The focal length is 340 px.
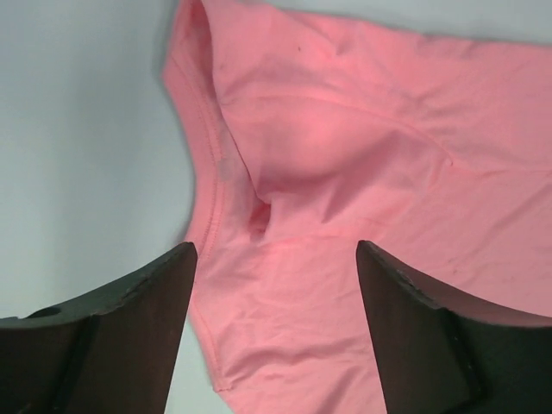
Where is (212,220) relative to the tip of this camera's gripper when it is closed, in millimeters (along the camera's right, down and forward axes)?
(-49, -10, 110)

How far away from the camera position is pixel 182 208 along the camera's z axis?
256 mm

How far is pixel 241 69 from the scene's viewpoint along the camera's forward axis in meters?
0.23

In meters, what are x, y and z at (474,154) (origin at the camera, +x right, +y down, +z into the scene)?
(0.174, -0.049, 0.297)

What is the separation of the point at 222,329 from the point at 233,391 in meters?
0.07

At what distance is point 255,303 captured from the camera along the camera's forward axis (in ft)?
0.95

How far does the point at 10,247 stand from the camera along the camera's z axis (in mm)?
239

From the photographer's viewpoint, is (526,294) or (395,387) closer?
(395,387)

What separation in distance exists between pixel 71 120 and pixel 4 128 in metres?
0.04

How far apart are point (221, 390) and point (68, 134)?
0.823ft

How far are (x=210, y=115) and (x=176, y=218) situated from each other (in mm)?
82

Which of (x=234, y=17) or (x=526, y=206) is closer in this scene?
(x=234, y=17)

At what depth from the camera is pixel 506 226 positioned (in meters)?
0.33

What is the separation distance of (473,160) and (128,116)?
0.29 m

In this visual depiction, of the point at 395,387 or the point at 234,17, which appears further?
the point at 234,17

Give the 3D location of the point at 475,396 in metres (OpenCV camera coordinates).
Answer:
(0.039, 0.037, 0.066)

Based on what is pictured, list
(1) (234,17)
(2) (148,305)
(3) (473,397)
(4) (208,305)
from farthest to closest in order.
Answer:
(4) (208,305) → (1) (234,17) → (2) (148,305) → (3) (473,397)

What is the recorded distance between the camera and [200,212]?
0.838ft

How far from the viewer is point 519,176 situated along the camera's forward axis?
0.32 meters

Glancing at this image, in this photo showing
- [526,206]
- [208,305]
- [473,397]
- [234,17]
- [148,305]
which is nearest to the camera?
[473,397]

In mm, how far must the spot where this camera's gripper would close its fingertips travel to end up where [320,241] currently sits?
145

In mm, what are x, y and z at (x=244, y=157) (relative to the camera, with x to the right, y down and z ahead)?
(-26, -39, 250)

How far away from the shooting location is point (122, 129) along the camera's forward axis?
9.15 inches

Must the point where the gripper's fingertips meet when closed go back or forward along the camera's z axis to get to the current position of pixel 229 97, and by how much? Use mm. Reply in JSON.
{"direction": "forward", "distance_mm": 84}

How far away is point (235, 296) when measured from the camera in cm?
28.2

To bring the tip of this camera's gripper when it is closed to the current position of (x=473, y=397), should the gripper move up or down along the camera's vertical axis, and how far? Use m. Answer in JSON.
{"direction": "down", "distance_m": 0.020}

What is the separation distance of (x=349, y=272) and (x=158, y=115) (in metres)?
0.20
